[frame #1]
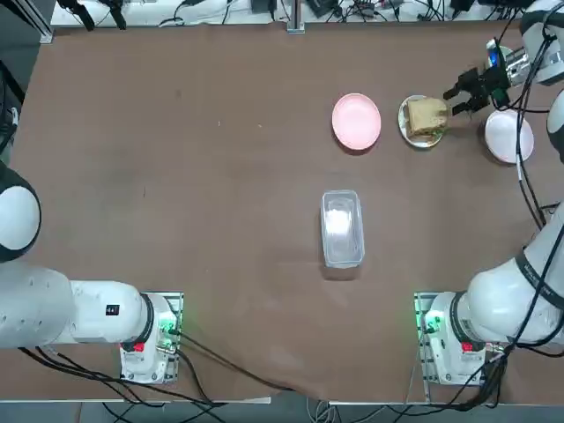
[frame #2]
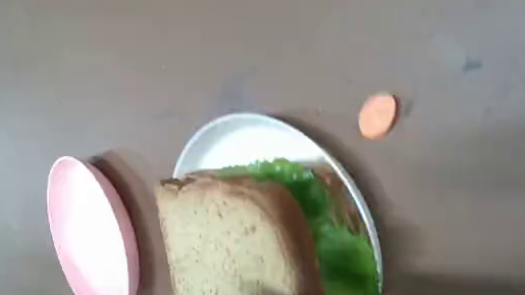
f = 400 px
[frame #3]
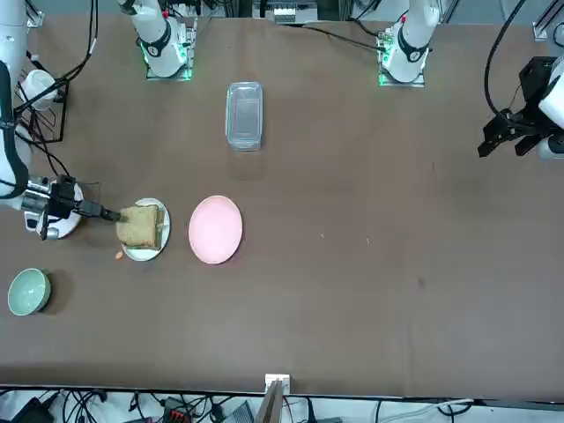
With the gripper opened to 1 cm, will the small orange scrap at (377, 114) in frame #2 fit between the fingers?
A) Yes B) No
B
